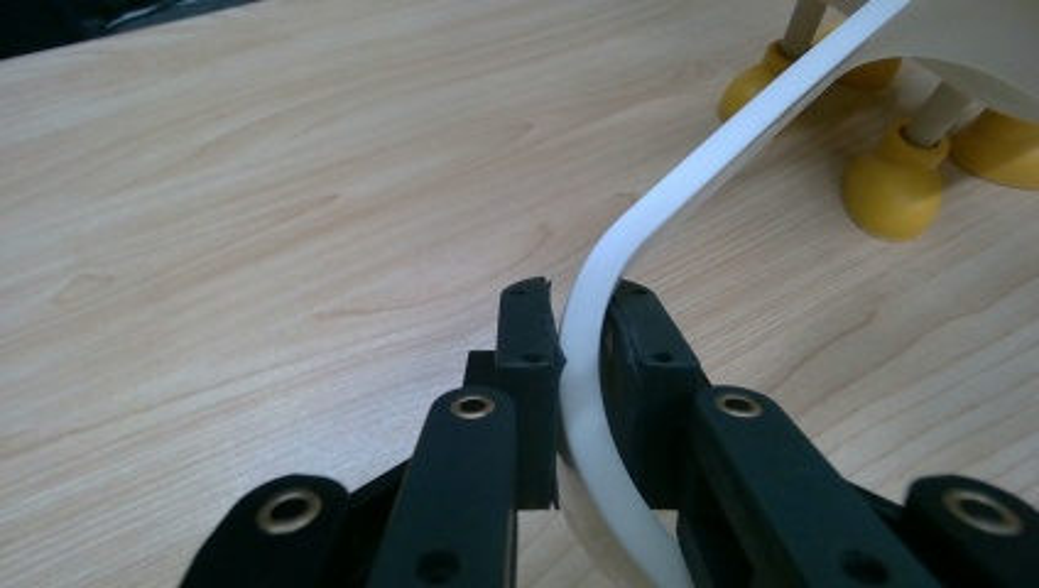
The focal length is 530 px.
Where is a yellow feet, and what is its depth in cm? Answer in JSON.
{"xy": [893, 180], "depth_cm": 21.5}
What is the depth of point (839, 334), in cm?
19.7
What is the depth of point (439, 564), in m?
0.049
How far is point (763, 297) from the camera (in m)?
0.207
